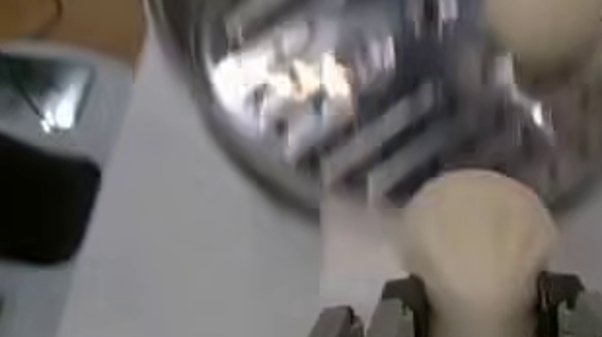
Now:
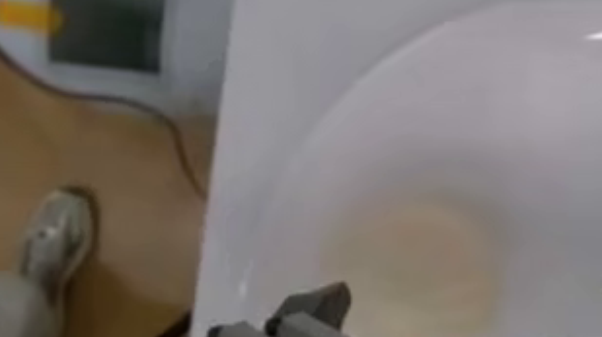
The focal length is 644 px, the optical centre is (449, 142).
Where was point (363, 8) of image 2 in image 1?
out of view
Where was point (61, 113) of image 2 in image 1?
out of view
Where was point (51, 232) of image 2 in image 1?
out of view
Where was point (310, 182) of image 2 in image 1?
out of view
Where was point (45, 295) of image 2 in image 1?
out of view
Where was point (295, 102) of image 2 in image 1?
out of view
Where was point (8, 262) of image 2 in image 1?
out of view
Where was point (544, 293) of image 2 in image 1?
out of view
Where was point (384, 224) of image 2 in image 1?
out of view
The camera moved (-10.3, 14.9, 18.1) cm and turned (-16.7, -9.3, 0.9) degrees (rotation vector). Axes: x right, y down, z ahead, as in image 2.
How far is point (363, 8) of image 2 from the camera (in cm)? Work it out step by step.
Match in image 1: out of view, so can't triangulate
Depth ≈ 32.3 cm
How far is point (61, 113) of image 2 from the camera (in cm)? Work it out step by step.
Match in image 1: out of view, so can't triangulate
Depth ≈ 108.7 cm
